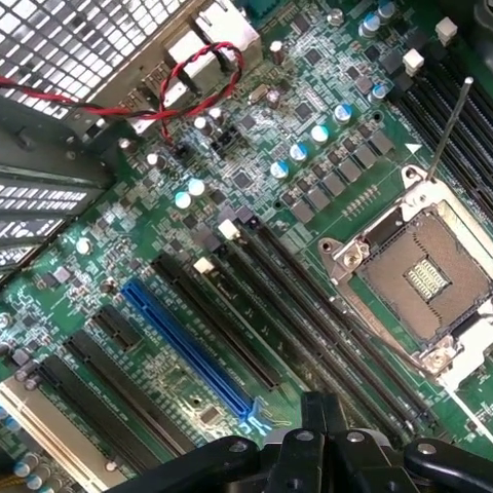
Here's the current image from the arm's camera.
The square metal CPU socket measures 58 millimeters across.
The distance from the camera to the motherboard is 209 millimeters.
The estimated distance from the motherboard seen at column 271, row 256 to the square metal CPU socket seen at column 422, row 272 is 79 millimeters.
